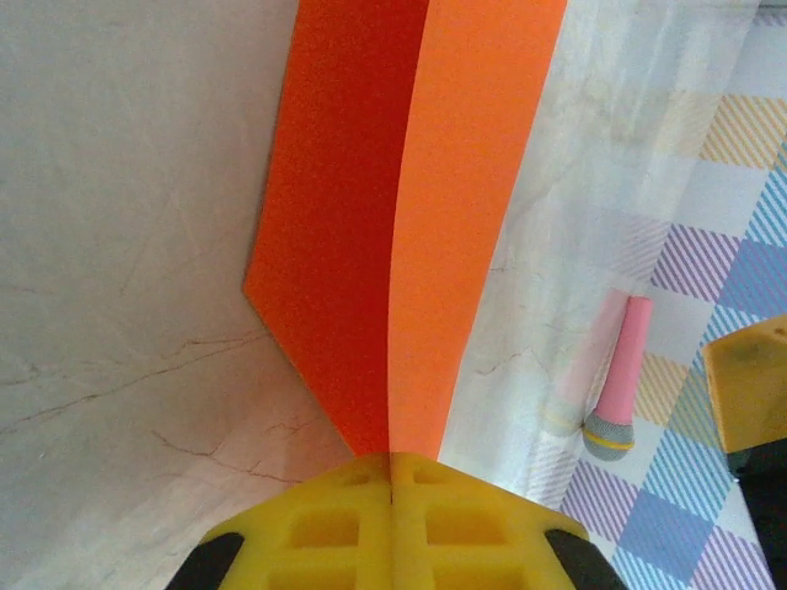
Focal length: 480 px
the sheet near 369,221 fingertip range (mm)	50
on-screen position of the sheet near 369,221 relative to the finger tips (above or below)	above
